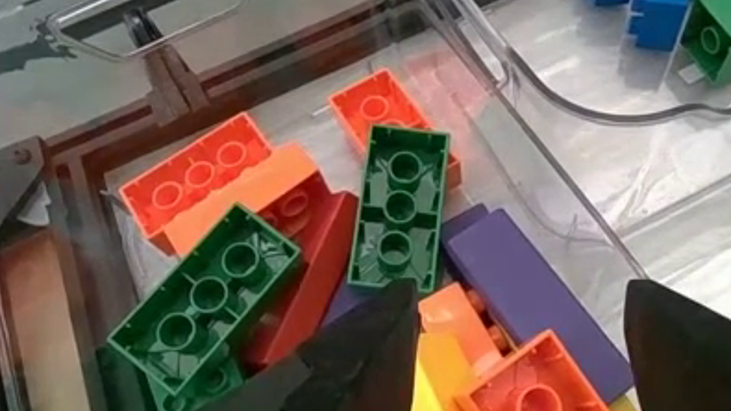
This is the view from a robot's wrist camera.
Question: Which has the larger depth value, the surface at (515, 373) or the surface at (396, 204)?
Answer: surface at (396, 204)

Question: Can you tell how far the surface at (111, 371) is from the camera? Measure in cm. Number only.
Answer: 25.5

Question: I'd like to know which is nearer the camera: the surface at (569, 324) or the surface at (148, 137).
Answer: surface at (569, 324)

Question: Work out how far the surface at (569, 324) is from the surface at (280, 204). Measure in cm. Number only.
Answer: 12.5

